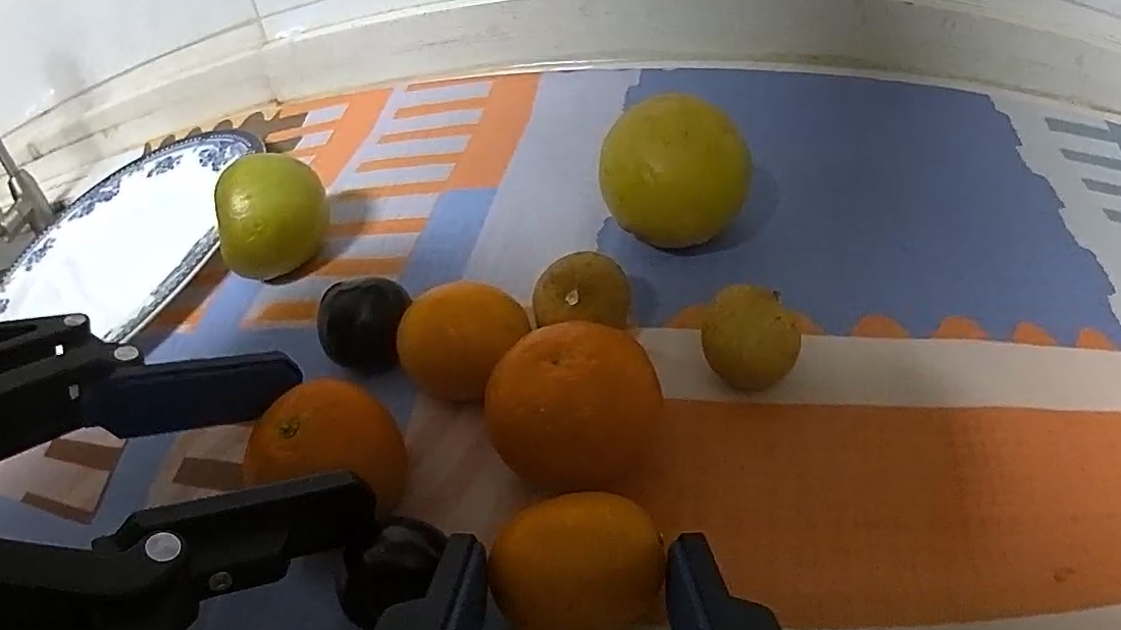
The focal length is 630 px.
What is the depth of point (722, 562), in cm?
13.4
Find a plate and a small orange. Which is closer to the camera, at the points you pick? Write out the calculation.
Plate: pixel (138, 234), depth ≈ 27.2 cm
Small orange: pixel (574, 401), depth ≈ 13.0 cm
Comparison: 13.0 < 27.2
Closer to the camera: small orange
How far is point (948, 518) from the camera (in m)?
0.131
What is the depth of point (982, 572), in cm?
12.1
